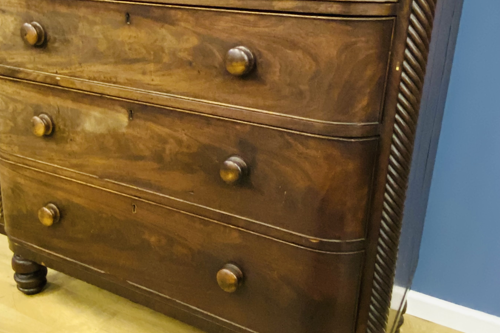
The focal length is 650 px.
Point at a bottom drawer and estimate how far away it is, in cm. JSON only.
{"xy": [189, 257], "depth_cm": 155.1}
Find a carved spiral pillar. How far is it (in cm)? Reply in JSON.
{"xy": [405, 116], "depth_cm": 127.0}
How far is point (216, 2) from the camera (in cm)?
133.2
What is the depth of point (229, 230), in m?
1.469
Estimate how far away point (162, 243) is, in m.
1.584
